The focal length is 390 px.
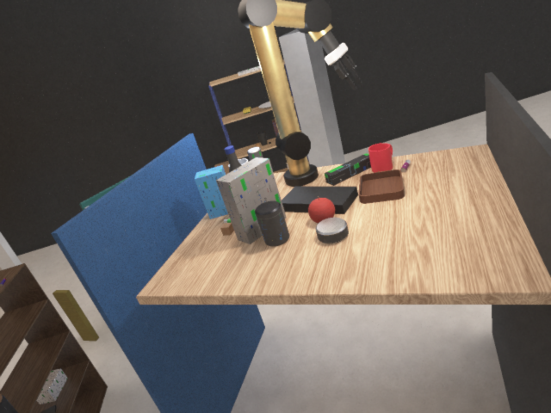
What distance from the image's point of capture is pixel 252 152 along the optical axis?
146.7 cm

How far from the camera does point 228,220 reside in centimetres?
127.4

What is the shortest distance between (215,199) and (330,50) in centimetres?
64.8

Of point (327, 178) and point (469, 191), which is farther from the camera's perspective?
point (327, 178)

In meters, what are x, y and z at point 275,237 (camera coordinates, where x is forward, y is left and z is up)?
(1.058, -0.001, -0.084)

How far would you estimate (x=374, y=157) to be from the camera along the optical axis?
1.29 m

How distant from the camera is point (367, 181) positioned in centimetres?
127.5

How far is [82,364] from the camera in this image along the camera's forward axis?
1.91m

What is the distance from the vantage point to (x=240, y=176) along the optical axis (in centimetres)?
106.1

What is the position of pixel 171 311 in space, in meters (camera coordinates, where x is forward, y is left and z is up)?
(1.378, 0.371, -0.377)

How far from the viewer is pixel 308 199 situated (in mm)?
1209

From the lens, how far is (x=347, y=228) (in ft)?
3.35

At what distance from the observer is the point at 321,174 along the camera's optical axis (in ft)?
4.73

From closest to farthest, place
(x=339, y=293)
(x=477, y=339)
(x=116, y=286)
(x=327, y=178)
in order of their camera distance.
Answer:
(x=339, y=293) < (x=116, y=286) < (x=327, y=178) < (x=477, y=339)

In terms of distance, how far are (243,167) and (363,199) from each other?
0.37 metres

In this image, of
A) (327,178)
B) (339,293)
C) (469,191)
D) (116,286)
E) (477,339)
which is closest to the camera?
(339,293)

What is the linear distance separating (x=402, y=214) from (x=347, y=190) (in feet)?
0.66

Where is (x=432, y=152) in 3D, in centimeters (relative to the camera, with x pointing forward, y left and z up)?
(134.8, -55.0, 18.8)

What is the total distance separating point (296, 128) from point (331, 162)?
5.151ft

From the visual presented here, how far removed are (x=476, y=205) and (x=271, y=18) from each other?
79.6 centimetres

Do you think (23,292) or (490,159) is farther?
(23,292)

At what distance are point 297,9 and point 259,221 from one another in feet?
2.32
